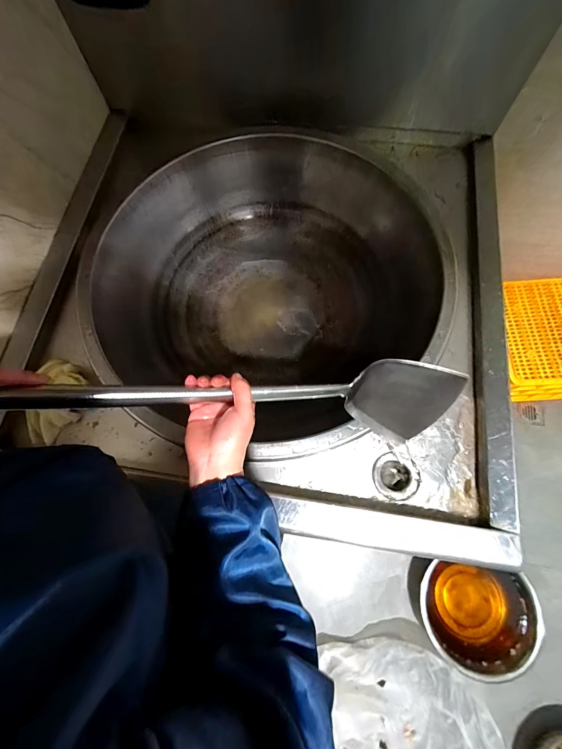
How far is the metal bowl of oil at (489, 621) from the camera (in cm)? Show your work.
Edges: (422, 621), (544, 621)
Actual size: about 39.9 cm
Size in pixels = 544 - 422 = 122 px
Focal length: about 310 px
Depth = focal length * actual size / size in pixels = 310 * 39.9 / 122 = 101.4 cm
